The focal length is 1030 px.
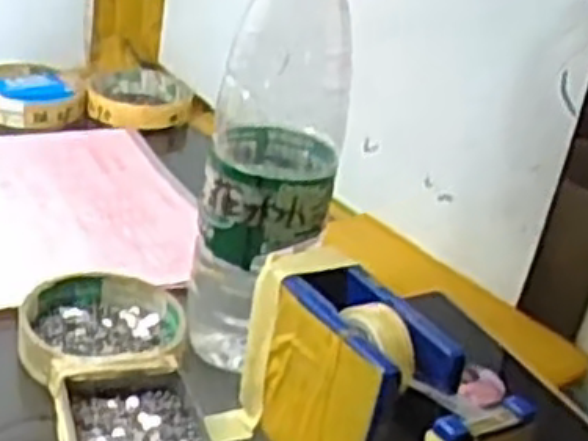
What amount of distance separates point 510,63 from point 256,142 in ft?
0.524

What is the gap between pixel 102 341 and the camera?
0.521 metres

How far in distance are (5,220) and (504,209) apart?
30.0cm

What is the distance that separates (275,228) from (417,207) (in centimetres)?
20.6

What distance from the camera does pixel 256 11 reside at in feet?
1.535

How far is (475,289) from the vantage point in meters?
0.629

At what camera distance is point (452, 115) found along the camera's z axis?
24.96 inches

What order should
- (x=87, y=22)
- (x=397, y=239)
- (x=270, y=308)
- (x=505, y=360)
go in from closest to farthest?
(x=270, y=308) → (x=505, y=360) → (x=397, y=239) → (x=87, y=22)

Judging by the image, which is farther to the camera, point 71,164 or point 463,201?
point 71,164

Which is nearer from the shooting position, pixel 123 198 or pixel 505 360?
pixel 505 360

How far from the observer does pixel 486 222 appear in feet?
2.038

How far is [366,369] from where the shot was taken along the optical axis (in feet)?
1.344

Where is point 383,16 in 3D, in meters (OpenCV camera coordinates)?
(0.057, -0.130, 0.667)

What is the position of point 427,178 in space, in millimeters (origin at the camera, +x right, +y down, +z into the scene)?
(84, -27, 657)

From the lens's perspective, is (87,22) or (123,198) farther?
(87,22)

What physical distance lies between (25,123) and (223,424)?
1.168 ft

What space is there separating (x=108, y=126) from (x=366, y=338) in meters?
0.422

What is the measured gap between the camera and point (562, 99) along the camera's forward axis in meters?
0.559

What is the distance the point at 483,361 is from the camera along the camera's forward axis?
0.561 m

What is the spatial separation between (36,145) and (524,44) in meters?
0.345

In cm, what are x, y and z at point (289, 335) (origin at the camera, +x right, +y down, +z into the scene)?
(-0.2, 5.0, 45.1)

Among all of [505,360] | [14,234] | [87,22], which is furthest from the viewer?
[87,22]

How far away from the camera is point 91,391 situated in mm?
478
